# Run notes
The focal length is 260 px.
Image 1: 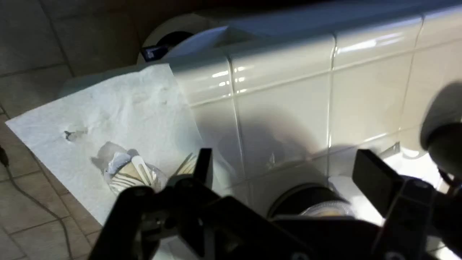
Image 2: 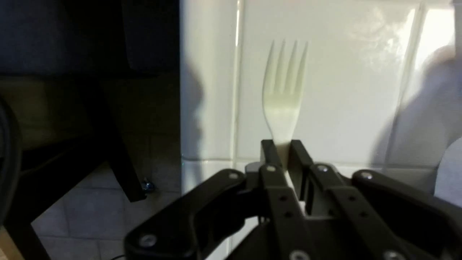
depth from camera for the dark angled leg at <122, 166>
116.4 centimeters
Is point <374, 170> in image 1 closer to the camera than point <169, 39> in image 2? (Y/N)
Y
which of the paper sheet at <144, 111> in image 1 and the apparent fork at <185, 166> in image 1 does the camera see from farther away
the apparent fork
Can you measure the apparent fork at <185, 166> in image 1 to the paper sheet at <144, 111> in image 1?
9.6 centimeters
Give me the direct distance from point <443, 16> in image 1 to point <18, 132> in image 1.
59.0 centimeters
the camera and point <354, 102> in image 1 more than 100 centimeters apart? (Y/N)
N
